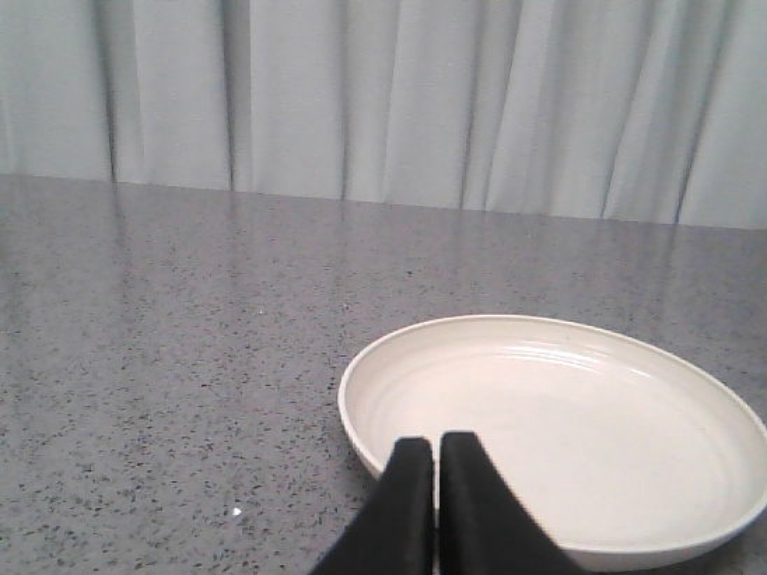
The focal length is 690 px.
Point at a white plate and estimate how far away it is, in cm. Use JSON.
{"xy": [636, 458], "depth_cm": 32.4}
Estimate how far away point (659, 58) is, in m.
0.69
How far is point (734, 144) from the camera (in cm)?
74.3
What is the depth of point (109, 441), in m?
0.32
